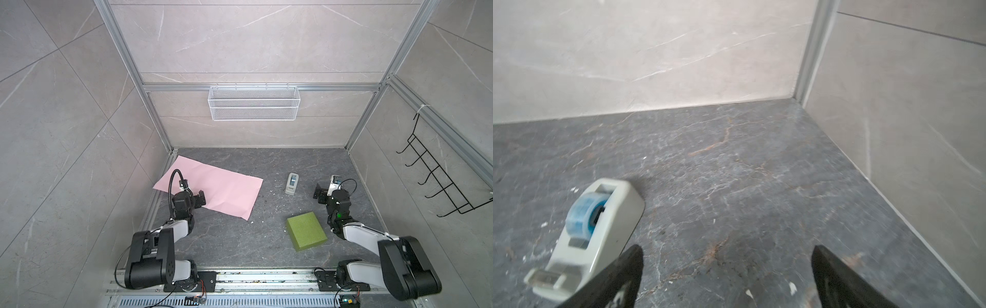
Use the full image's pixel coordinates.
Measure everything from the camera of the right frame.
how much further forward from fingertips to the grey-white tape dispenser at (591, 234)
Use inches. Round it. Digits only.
3
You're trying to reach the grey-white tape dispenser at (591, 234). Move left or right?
left
